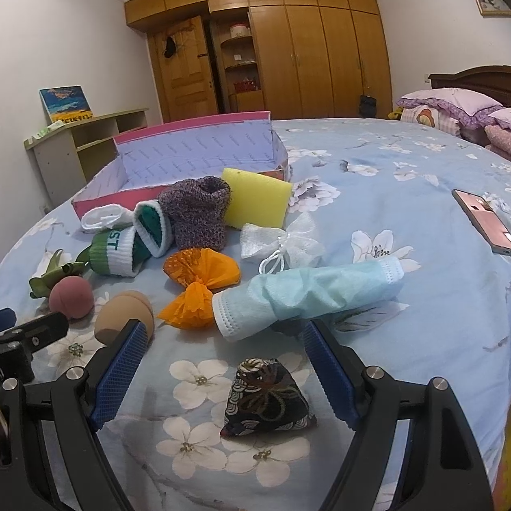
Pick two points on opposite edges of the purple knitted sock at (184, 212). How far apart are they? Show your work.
Real size ≈ 5.8 cm
Endpoints: (162, 211), (225, 214)
Size in the image = √((225 − 162)² + (214 − 211)²) = 63 px
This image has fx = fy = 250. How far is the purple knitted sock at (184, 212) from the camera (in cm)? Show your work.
Distance from the camera = focal length × real size ÷ size in the image = 250 × 5.8 ÷ 63 = 23.0 cm
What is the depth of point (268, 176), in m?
0.222
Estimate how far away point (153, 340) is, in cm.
16.5
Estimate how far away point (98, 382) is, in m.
0.066
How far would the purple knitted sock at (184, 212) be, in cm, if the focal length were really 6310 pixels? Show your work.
Distance from the camera = focal length × real size ÷ size in the image = 6310 × 5.8 ÷ 63 = 580.9 cm
